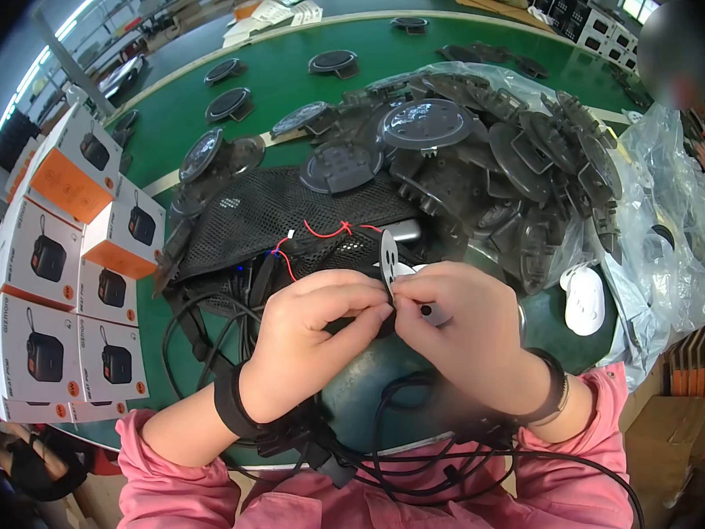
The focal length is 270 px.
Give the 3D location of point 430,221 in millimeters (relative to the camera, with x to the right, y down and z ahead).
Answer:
(72, -40, 243)

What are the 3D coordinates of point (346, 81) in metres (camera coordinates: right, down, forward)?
(-0.014, -0.357, 0.444)

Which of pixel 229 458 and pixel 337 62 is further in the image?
pixel 337 62

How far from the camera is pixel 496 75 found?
281 mm

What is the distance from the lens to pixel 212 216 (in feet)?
0.839

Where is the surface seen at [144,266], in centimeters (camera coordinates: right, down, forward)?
(-27.0, 0.1, 27.4)

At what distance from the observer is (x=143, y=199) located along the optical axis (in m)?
0.274

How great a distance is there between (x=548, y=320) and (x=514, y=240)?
110 mm

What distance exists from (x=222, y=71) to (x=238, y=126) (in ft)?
0.711

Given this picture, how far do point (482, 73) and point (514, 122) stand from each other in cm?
14.8

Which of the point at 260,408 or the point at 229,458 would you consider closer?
the point at 260,408

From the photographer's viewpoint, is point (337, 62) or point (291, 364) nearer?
point (291, 364)

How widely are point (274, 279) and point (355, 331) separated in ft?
0.346

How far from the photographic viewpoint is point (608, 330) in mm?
227

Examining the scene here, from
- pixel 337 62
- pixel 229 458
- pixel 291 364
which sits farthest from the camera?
pixel 337 62

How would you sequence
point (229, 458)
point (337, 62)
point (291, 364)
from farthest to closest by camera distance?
1. point (337, 62)
2. point (229, 458)
3. point (291, 364)

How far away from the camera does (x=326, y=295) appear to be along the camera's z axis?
0.527 feet

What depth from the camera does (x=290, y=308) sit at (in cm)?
15.3

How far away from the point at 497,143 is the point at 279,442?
33.8 cm

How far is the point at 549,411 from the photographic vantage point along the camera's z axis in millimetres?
157

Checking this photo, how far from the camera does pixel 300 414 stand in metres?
0.201

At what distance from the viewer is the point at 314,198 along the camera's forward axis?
25.5 centimetres

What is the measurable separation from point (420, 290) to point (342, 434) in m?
0.175
